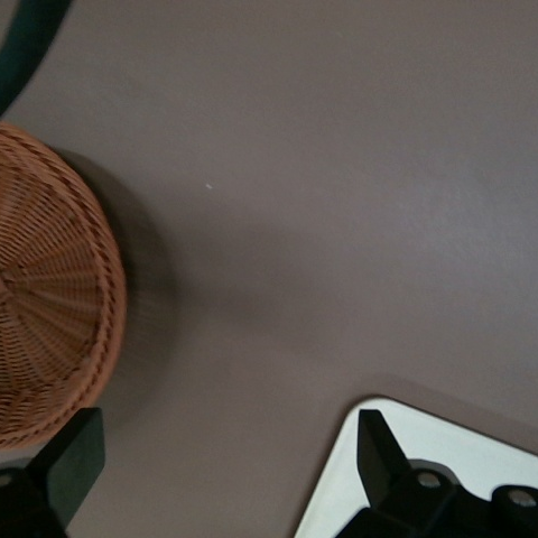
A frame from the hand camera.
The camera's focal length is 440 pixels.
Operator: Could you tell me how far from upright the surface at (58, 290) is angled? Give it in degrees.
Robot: 89°.
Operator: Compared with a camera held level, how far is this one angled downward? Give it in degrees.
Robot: 80°.
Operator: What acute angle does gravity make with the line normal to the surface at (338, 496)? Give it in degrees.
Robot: 1°.
